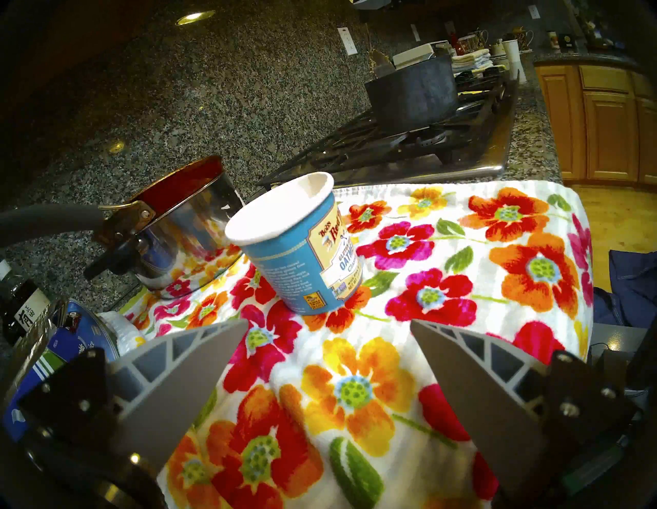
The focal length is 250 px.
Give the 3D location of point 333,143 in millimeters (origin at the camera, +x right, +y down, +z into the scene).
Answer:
(15, -303, 657)

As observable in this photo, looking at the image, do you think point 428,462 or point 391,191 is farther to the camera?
point 391,191

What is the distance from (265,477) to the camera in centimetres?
10.8

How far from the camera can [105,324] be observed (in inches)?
10.82

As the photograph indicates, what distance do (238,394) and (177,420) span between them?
0.10 meters

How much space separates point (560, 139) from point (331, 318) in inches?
71.28

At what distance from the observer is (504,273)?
14.7cm

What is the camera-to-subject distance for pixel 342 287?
0.18 metres

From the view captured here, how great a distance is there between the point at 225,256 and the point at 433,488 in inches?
12.31

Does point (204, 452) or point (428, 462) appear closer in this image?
point (428, 462)

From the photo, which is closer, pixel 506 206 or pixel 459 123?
pixel 506 206

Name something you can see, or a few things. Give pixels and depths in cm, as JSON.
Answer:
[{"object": "dark grey pot", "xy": [416, 92], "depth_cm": 34.8}]

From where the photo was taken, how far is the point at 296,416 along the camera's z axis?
12.3cm

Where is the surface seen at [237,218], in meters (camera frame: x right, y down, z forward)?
(-0.069, -0.028, 0.188)

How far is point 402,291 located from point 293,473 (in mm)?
125

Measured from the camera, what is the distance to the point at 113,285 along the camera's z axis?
1.435 feet

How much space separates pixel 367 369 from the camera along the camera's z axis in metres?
0.14

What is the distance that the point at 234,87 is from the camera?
0.58m
